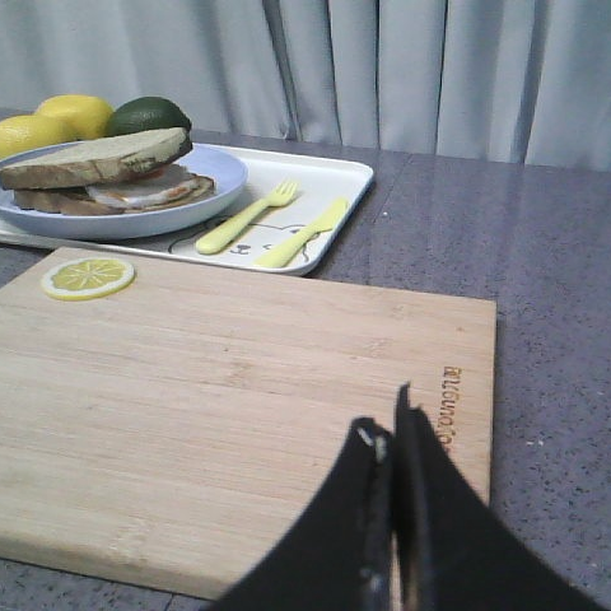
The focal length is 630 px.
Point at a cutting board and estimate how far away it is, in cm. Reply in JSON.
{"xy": [163, 419], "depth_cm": 32.2}
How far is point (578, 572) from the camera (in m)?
0.27
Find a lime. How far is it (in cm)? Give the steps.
Location: (147, 113)
Edges: (110, 117), (183, 112)
Apparent size = √((183 - 110)² + (117 - 112)²) = 73 px
True size ≈ 7.6 cm
Depth = focal length · true size / apparent size = 630 · 7.6 / 73 = 65.6 cm
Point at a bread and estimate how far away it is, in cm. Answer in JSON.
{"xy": [121, 158], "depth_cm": 50.0}
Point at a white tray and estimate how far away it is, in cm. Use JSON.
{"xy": [325, 178], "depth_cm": 67.9}
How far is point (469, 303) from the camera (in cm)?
43.4
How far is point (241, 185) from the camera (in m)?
0.56
